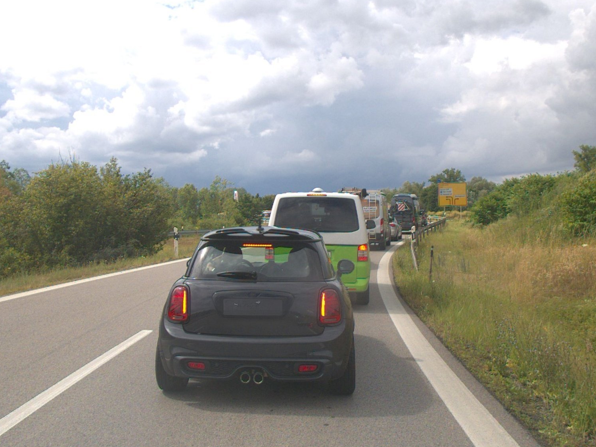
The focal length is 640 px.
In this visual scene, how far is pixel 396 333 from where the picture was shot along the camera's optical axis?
8.57 m

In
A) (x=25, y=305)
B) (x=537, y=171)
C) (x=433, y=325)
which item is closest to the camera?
(x=433, y=325)

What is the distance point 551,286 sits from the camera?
13771 mm

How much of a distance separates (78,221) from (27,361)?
2243 cm

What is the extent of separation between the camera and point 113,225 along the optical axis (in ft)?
97.0

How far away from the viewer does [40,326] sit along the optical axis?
8944 mm

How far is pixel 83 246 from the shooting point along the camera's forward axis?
1186 inches

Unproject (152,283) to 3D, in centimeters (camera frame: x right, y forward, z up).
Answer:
(-335, 1468, -132)

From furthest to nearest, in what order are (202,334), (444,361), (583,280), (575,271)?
1. (575,271)
2. (583,280)
3. (444,361)
4. (202,334)

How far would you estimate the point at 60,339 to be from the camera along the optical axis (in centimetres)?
808

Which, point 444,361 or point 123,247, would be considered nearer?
point 444,361

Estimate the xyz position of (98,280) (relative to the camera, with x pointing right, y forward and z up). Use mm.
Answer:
(-4805, 15284, -1313)

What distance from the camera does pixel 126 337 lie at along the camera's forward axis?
8.24 m

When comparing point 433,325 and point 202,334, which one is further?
point 433,325

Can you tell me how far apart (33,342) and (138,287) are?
6.30 metres

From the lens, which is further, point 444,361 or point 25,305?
point 25,305

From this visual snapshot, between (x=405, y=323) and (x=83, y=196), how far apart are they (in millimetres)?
21683

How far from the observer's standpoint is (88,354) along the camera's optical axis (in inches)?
280

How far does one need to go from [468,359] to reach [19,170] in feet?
234

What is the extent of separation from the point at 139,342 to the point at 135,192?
21778mm

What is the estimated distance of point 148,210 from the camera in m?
30.4

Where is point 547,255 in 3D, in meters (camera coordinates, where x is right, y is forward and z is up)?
(6.46, 16.76, -0.79)

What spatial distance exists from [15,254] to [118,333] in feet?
52.0
